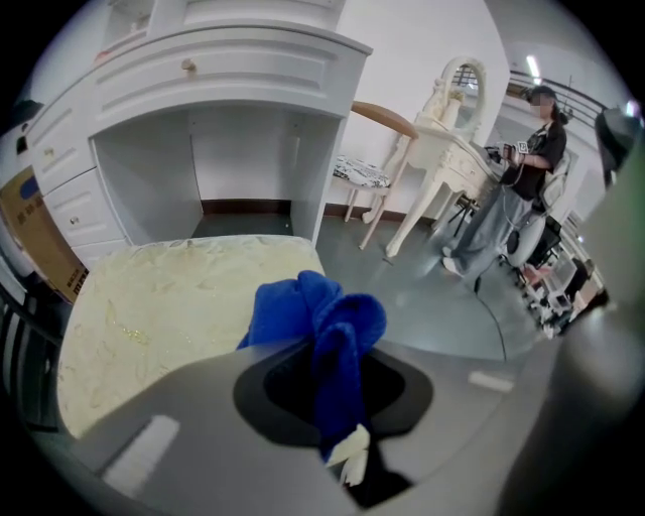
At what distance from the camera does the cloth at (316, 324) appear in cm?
8.8 centimeters from the camera.

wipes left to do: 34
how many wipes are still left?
34 wipes

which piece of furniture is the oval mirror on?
the cream vanity table with curved legs

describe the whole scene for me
A gripper holds a bunched blue cloth near a pale cream padded surface, with a large white desk with drawers behind it. Further back there's a wooden chair with a patterned seat and a cream vanity with a mirror. On the right a person in a black top and face mask is holding some equipment, with assorted items behind them.

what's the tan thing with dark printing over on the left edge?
a cardboard box

